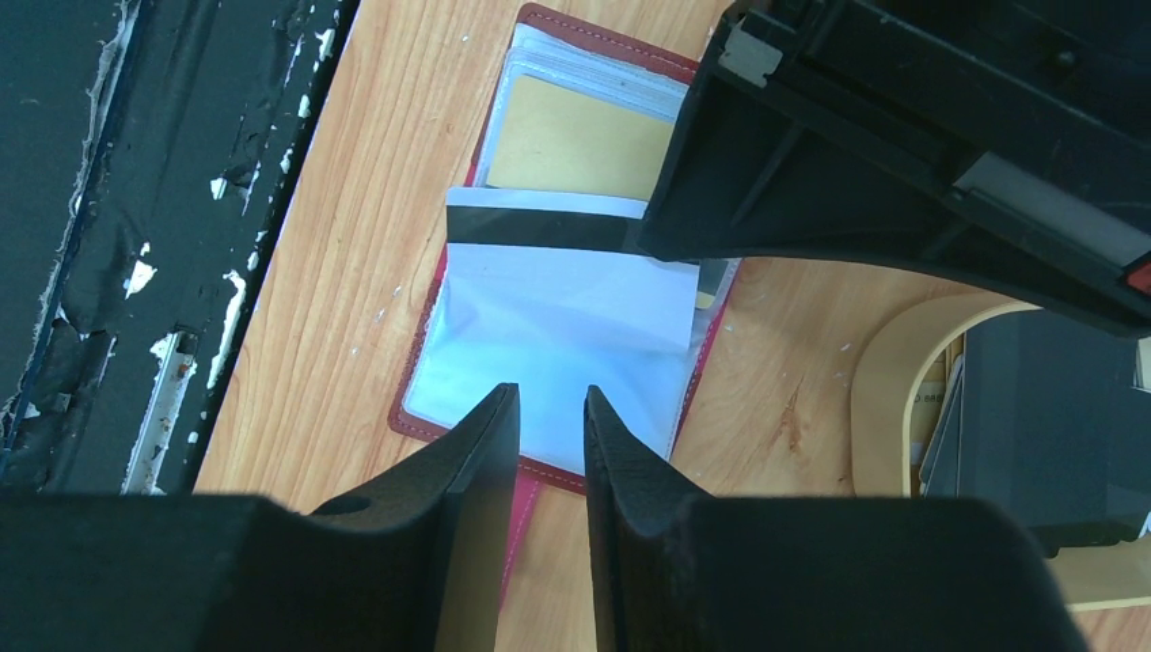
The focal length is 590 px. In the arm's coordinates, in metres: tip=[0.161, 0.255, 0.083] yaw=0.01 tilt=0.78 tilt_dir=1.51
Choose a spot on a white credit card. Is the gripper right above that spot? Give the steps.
White credit card: pixel (570, 291)
Where the gripper would land: (542, 361)
Gap right in the picture ≈ 0.010 m
Gap up in the picture ≈ 0.025 m
Picture right, in the arm's axes = (cos(yaw), sin(yaw)) = (cos(0.01), sin(0.01)) = (1.000, 0.010)
Picture up, in the arm's axes = (-sin(yaw), cos(yaw)) = (-0.010, 1.000)
Move = gap right × picture right + gap up × picture up = 0.010 × (1.000, 0.010) + 0.025 × (-0.010, 1.000) = (0.010, 0.025) m
Target = tip + move = (0.161, 0.255) + (0.010, 0.025) = (0.171, 0.280) m
Distance to move = √(0.010² + 0.025²) = 0.027 m
Lined up (within 0.02 m)? 0.027 ≥ 0.02, so no
